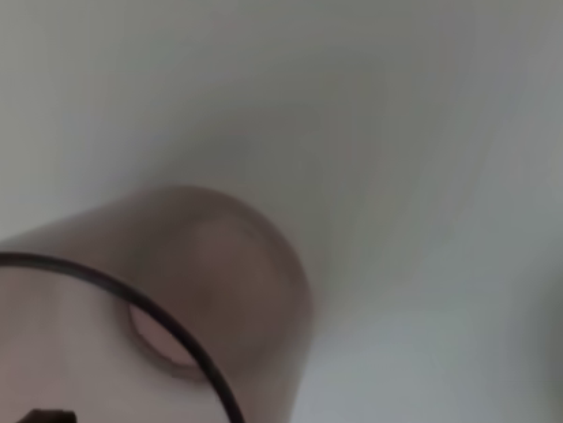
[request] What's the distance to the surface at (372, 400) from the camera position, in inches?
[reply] 8.6 inches
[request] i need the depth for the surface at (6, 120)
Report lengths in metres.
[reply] 0.223 metres
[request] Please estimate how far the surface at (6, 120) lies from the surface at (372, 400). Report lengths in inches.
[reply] 4.8 inches
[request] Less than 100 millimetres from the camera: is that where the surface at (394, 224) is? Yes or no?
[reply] no
